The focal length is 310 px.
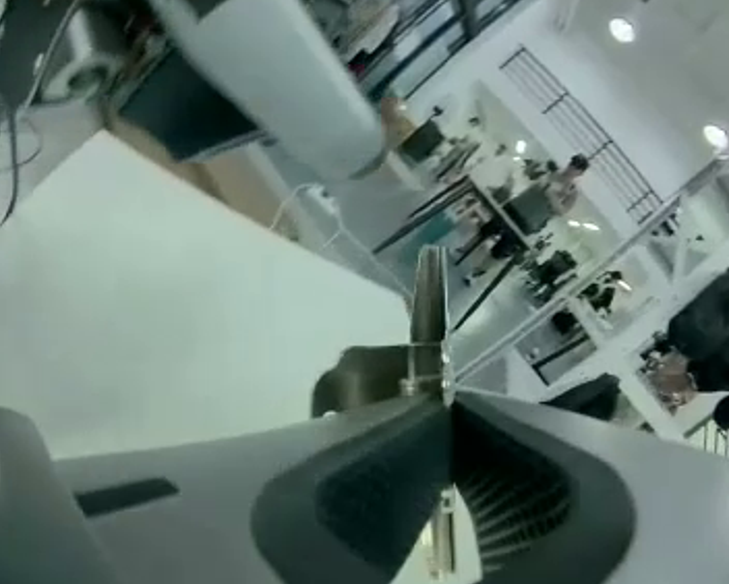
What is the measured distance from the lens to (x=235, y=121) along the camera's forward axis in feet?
0.351

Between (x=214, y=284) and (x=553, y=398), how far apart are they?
2.565ft

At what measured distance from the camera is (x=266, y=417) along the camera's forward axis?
1.174ft

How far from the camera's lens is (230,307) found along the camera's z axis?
410 millimetres

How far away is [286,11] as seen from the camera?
6.7 cm

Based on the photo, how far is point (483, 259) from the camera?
3165mm

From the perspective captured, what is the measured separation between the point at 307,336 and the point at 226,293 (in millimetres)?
127

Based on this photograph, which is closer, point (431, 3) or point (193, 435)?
point (193, 435)

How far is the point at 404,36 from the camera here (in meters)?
3.806

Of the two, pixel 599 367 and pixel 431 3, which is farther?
pixel 431 3

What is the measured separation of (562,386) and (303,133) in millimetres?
865

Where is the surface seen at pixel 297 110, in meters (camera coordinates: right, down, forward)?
(-0.022, -0.052, 0.085)

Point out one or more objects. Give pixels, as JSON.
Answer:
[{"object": "thin metal plate", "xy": [431, 303]}]

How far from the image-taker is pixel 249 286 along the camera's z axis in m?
0.450

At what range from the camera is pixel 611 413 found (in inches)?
24.51

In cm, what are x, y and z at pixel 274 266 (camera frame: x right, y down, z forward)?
(-14.3, -3.8, 50.8)

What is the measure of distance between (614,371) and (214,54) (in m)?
0.916

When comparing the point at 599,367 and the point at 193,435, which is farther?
the point at 599,367
